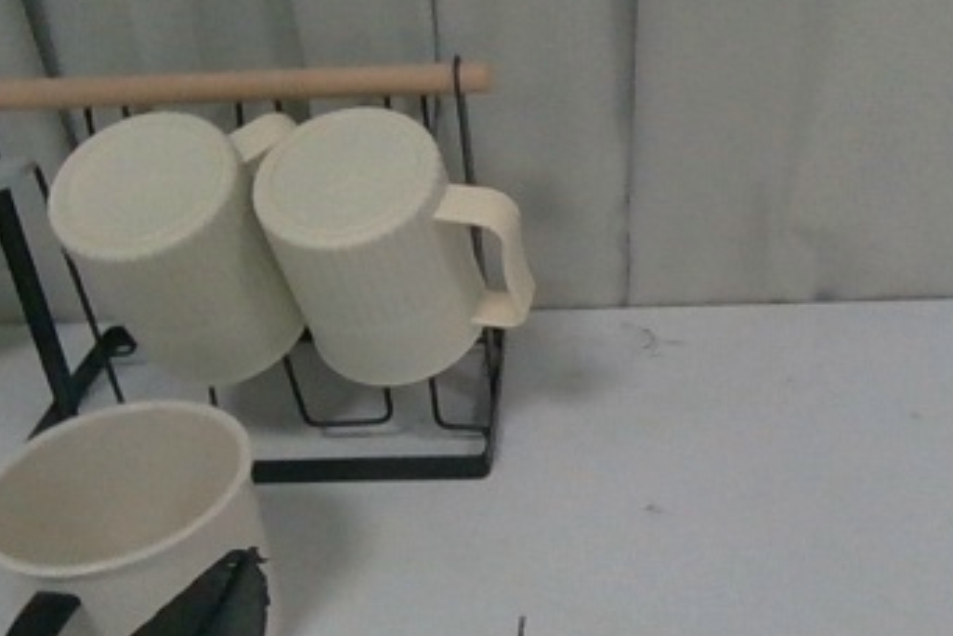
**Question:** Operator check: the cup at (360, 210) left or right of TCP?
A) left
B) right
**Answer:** A) left

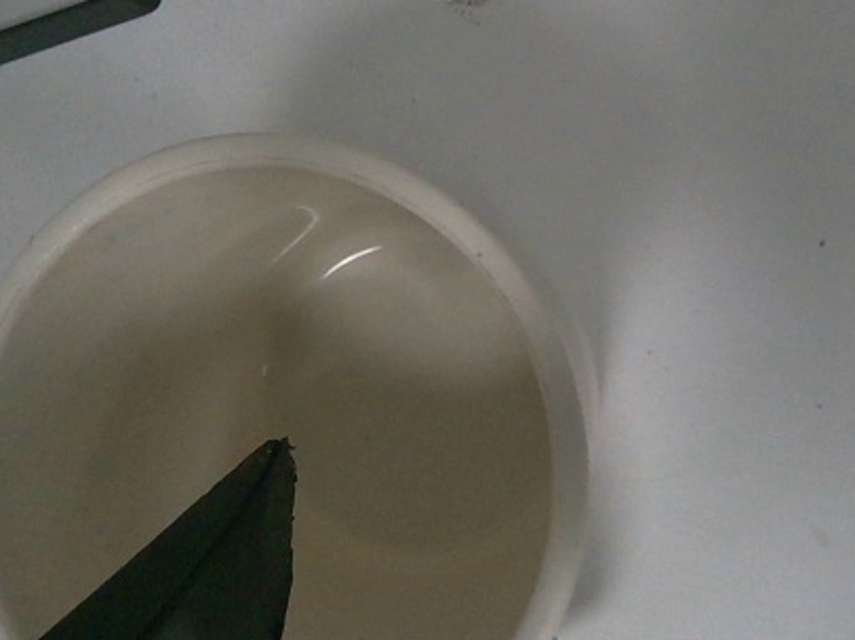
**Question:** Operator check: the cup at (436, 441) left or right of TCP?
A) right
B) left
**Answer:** B) left

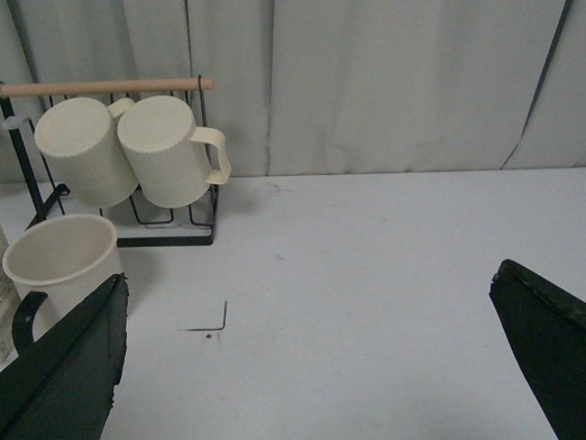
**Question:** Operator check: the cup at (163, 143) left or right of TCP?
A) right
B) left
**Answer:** B) left

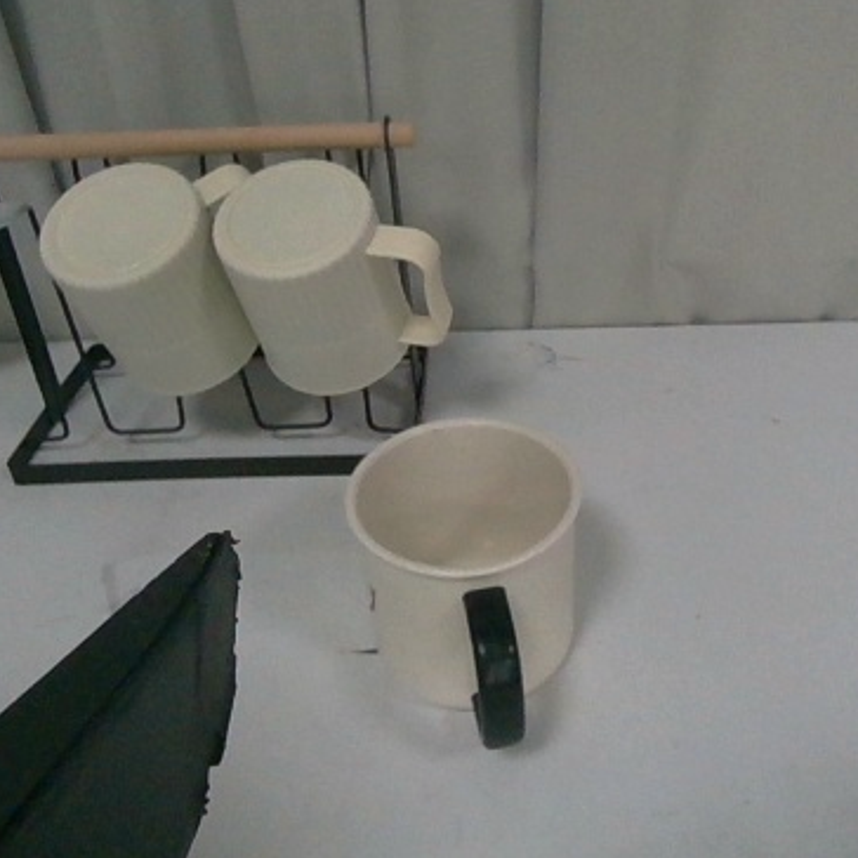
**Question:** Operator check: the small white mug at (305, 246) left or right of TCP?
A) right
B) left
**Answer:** B) left

